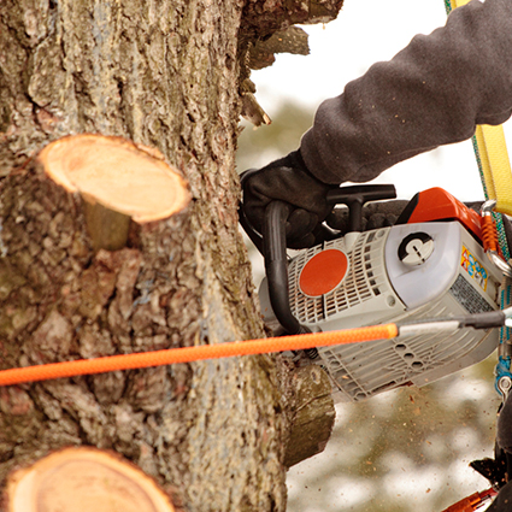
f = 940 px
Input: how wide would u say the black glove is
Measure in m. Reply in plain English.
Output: It measures about 0.13 metres.
